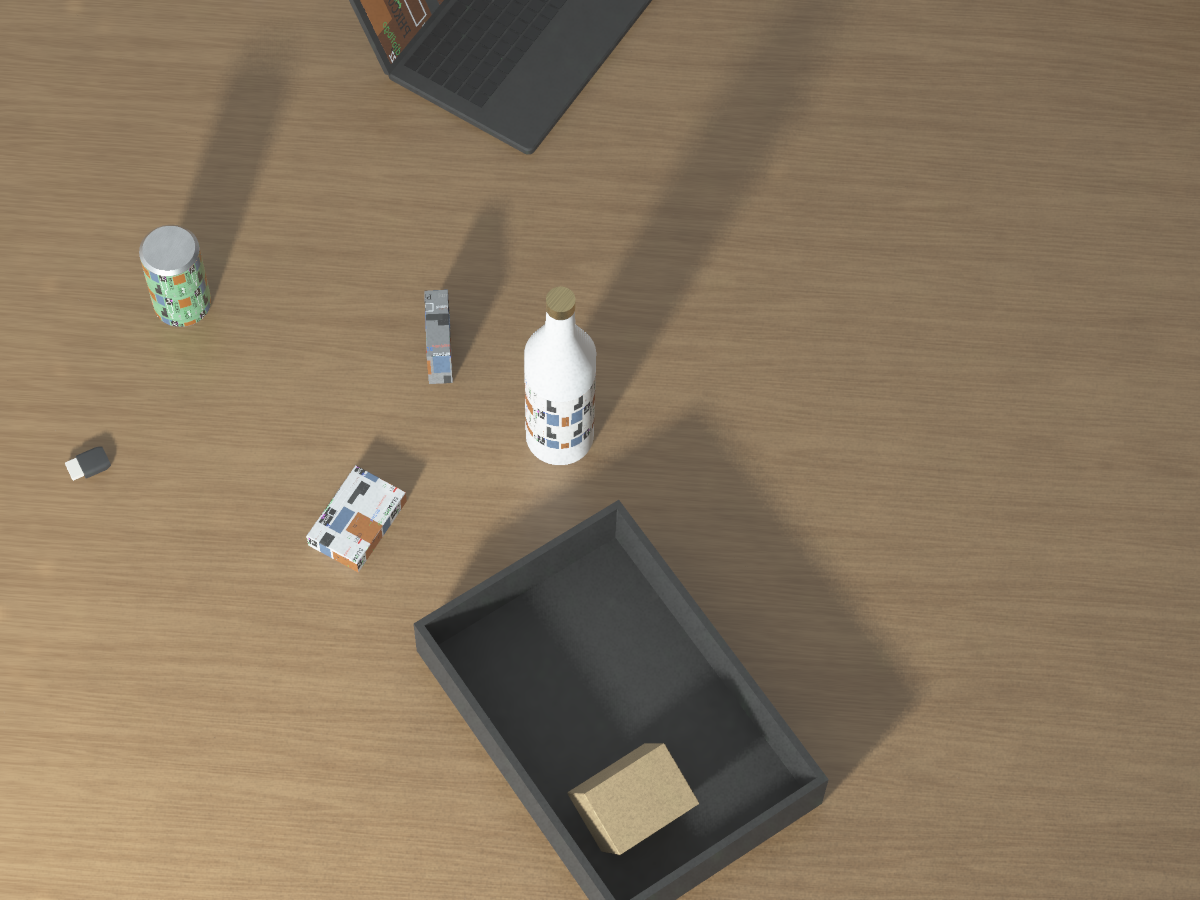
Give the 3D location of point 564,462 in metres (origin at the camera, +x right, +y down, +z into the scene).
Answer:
(-0.039, 0.014, 2.908)

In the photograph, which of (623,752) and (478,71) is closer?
(623,752)

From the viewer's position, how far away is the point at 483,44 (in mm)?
3151

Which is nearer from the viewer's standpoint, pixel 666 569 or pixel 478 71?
pixel 666 569

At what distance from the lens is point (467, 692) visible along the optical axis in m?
2.709

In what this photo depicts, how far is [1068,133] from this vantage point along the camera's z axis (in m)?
3.123

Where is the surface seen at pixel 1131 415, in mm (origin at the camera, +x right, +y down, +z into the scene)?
(598, -39, 2953)

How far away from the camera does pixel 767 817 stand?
8.706ft

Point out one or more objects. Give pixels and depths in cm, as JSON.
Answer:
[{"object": "can", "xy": [175, 275], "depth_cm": 287.9}]

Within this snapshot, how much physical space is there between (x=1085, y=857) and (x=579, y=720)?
21.45 inches

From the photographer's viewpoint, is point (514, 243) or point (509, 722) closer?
point (509, 722)

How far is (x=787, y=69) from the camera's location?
315.8 cm

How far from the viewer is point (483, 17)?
3.169m

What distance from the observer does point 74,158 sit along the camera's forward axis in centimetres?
308.4

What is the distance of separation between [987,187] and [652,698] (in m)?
0.760

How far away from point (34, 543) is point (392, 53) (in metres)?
0.731

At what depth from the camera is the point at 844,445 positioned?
293.0 cm

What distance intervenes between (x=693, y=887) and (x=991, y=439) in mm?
623
